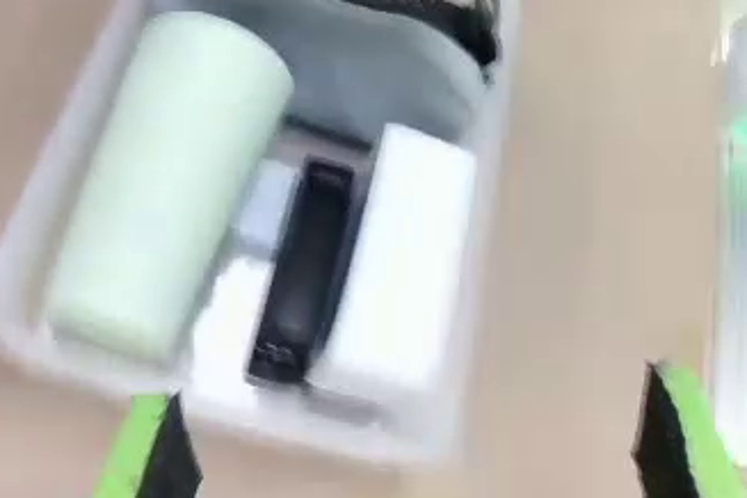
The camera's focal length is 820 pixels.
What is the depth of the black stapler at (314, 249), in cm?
44.8
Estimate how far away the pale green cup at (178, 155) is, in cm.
38.7
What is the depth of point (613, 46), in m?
0.59
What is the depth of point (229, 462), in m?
0.39
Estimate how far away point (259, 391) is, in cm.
40.0
